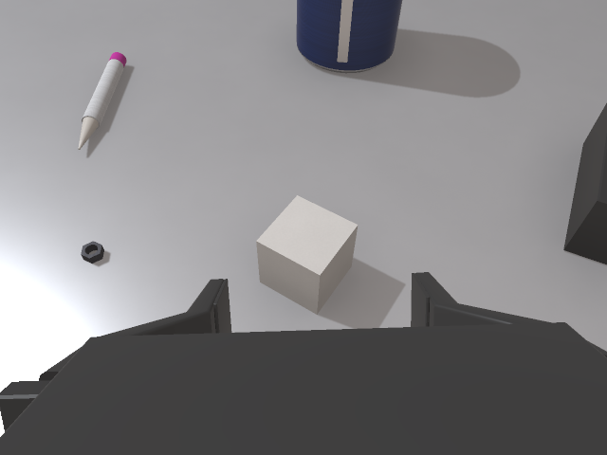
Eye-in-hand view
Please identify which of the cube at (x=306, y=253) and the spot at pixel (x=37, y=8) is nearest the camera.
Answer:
I'd say the cube at (x=306, y=253).
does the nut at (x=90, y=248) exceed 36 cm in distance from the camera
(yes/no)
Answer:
No
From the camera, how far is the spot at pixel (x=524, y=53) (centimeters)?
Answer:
It's about 39.6 cm away.
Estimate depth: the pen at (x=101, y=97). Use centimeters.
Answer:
Somewhere near 33.7 cm.
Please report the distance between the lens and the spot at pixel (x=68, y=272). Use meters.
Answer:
Approximately 0.262 m.
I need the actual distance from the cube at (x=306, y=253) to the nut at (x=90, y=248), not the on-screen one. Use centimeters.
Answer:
11.9 cm
